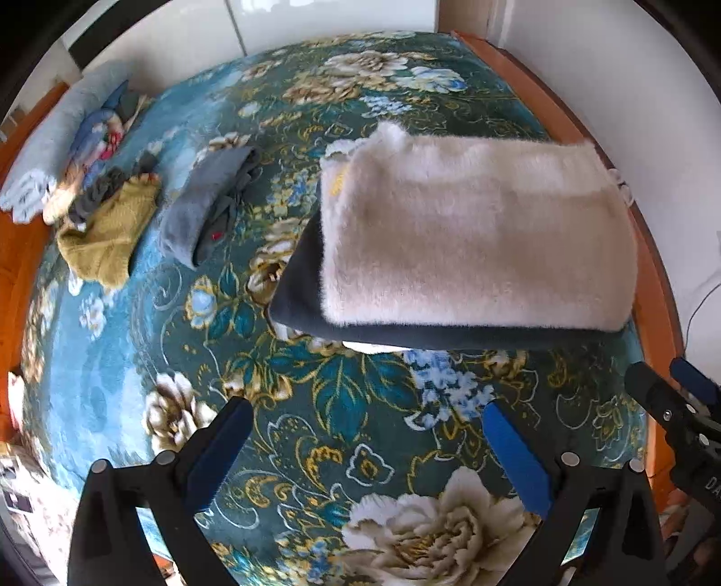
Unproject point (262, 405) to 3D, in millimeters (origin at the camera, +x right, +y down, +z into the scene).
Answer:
(-129, 117, 318)

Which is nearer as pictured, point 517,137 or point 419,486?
point 419,486

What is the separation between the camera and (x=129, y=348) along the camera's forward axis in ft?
1.171

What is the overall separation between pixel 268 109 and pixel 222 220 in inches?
16.44

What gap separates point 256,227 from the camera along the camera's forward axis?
0.399 meters

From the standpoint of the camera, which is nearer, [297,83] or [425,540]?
[425,540]

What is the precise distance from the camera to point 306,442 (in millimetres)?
303

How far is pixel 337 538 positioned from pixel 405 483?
0.118m

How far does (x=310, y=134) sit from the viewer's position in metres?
0.465

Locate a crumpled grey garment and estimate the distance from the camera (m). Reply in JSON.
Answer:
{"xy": [202, 211], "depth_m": 0.344}

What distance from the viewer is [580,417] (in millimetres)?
250

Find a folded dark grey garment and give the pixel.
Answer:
(302,280)

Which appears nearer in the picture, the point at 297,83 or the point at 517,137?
the point at 517,137

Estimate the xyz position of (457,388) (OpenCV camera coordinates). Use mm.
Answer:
(107, 88, 303)

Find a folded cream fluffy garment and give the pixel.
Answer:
(473, 234)

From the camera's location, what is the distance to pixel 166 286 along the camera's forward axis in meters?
0.383

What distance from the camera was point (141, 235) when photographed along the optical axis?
0.429 m

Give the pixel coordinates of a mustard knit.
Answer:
(107,234)

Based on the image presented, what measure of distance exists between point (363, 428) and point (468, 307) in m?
0.191

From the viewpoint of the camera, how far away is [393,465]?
0.287 m

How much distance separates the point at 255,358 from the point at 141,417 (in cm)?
25.2
